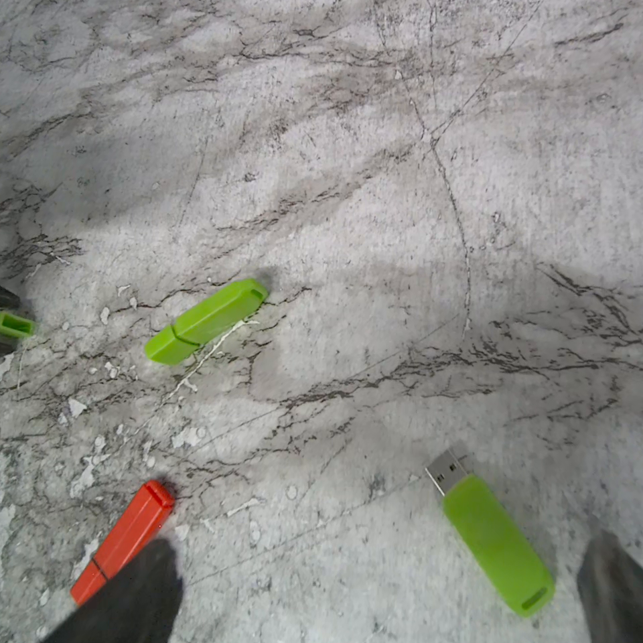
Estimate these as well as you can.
Prompt: Spin the picture a full turn in its own plane. Which side of the uncapped green drive at pixel [495, 542] is the usb drive at pixel [130, 528] on then, right or left?
Response: left

Prompt: If you removed whichever of the usb drive at pixel [130, 528] or the uncapped green drive at pixel [495, 542] is further left in the image, which would remain?
Response: the uncapped green drive

